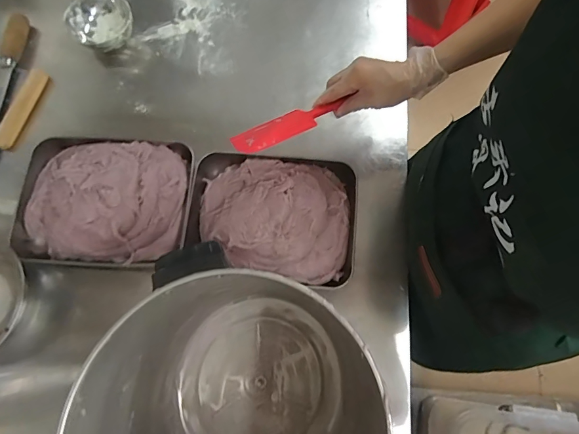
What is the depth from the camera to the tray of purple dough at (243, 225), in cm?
58.2
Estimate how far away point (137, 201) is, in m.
0.537
